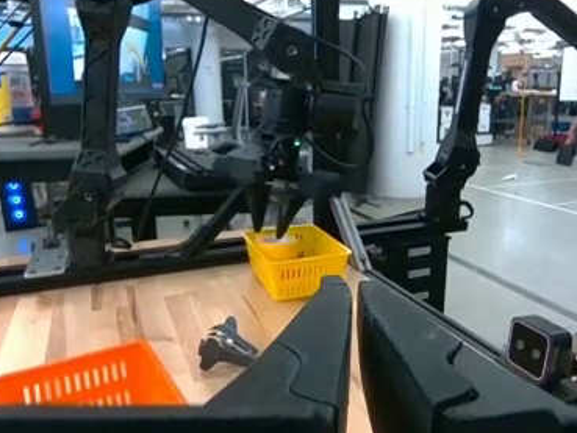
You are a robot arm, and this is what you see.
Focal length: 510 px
[request] Robot, how far forward along the gripper's axis is the orange bin near (43, 388) from your fingertips, in centimeters? Round it.
[reply] Approximately 21 centimeters.
[request] Align with the orange bin near (43, 388): left or right?
[reply] Left, that's it.
